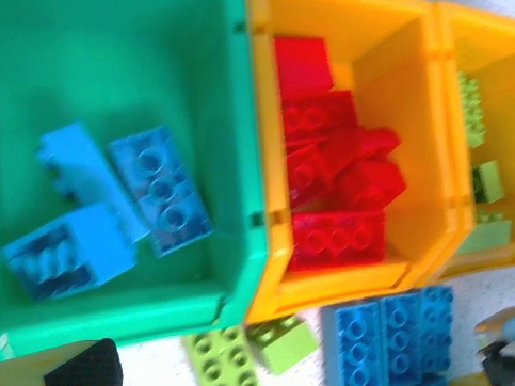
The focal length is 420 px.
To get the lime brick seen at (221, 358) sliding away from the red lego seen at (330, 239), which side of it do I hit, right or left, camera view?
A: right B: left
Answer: A
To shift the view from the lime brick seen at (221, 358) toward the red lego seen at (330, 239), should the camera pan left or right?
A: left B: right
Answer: B
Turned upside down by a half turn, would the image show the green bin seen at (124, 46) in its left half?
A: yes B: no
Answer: B
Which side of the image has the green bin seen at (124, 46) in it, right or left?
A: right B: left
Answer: B
